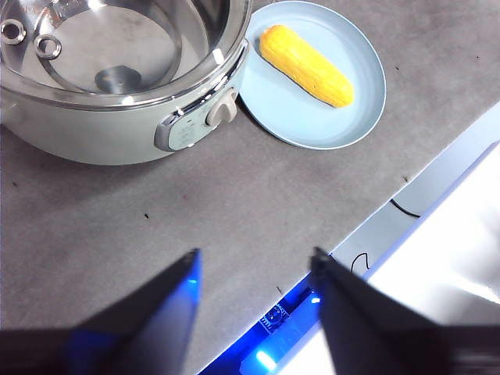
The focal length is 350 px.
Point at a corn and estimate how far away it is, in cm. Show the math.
Location: (283, 48)
Edges: (263, 32), (351, 102)
Size in pixels = sqrt((351 - 263)^2 + (102 - 32)^2) = 112 px
Actual size ≈ 13.5 cm
Distance from the camera = focal length * actual size / size in pixels = 350 * 13.5 / 112 = 42.2 cm
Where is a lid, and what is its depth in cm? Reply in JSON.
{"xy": [99, 54], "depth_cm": 36.6}
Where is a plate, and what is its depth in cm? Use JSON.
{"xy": [292, 115], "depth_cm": 42.7}
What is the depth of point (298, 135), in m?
0.420
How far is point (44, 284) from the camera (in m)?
0.323
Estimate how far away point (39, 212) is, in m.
0.338
